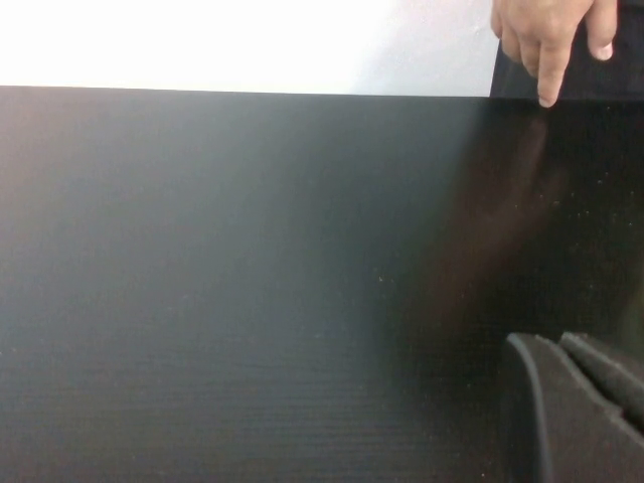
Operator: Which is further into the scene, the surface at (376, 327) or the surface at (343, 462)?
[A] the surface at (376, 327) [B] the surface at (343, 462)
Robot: A
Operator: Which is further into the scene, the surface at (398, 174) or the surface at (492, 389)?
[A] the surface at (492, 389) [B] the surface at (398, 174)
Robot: B
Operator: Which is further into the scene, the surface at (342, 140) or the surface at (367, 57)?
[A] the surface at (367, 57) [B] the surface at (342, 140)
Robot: A
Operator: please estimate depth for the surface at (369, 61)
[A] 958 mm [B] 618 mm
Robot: B
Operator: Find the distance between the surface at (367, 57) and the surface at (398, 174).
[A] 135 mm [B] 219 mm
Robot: B
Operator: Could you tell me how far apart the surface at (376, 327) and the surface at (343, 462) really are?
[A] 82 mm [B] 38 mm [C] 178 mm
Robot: A
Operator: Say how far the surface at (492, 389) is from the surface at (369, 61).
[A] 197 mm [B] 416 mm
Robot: B
